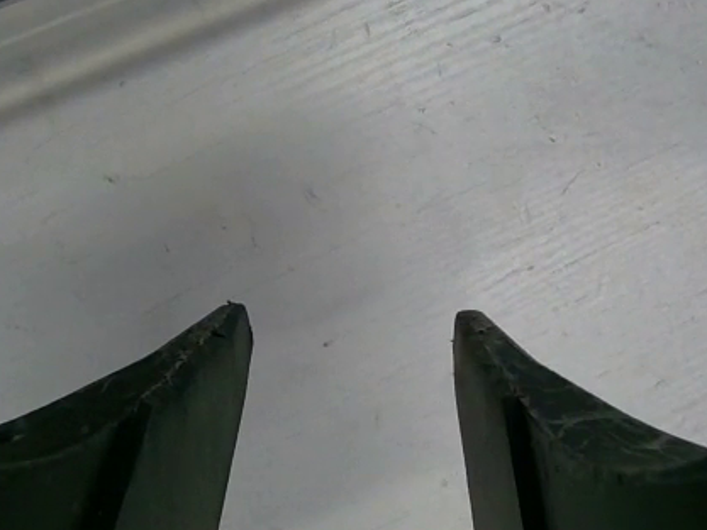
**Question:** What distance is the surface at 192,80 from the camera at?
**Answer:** Seen from the camera, the surface at 192,80 lies at a depth of 8.4 inches.

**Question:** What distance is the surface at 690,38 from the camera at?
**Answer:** Seen from the camera, the surface at 690,38 lies at a depth of 8.5 inches.

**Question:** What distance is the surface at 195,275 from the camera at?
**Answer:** Seen from the camera, the surface at 195,275 lies at a depth of 8.9 inches.

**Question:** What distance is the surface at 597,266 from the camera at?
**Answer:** Seen from the camera, the surface at 597,266 lies at a depth of 9.1 inches.

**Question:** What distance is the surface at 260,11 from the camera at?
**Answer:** Seen from the camera, the surface at 260,11 lies at a depth of 8.2 inches.

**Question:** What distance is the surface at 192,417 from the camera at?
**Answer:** Seen from the camera, the surface at 192,417 lies at a depth of 4.2 inches.

